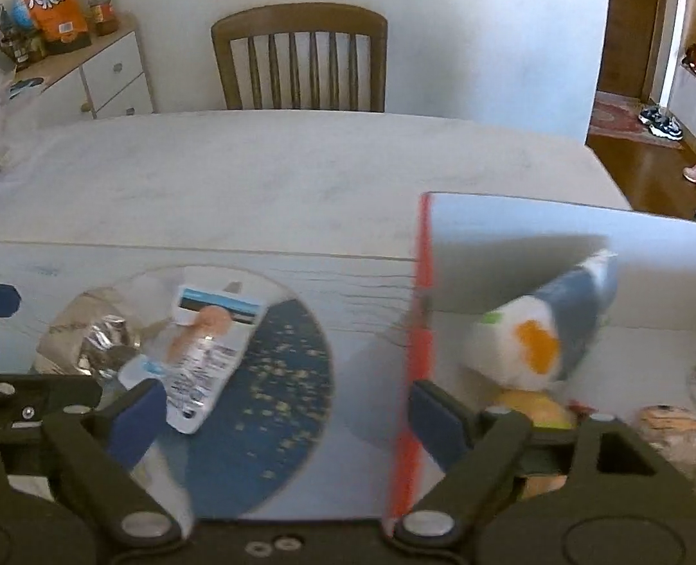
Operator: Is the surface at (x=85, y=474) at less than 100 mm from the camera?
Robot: yes
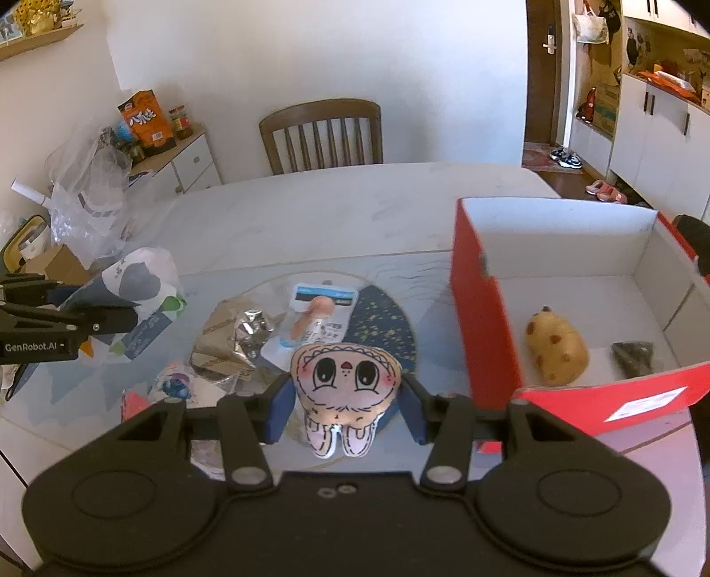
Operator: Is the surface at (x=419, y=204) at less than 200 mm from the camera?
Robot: no
